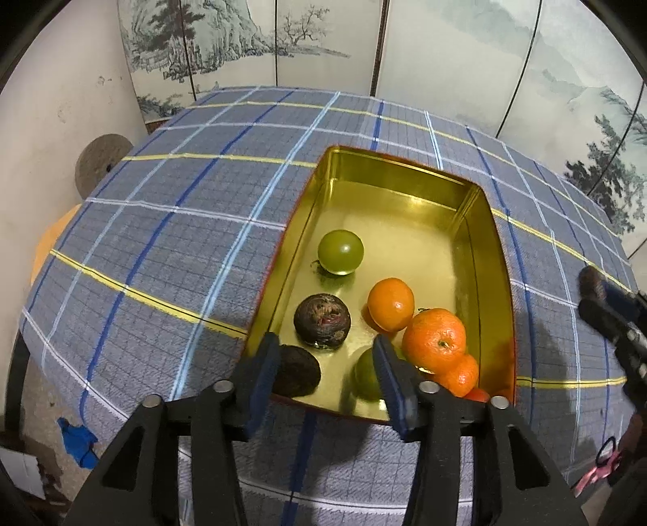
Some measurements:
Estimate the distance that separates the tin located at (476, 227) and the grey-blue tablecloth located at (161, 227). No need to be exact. 343 millimetres.
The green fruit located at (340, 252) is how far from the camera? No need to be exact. 186 millimetres.
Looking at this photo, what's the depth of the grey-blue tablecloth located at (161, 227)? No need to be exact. 231 millimetres.
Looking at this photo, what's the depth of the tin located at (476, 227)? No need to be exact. 225 millimetres.
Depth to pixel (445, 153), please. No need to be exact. 344 millimetres.
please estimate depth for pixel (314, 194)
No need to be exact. 223 millimetres.
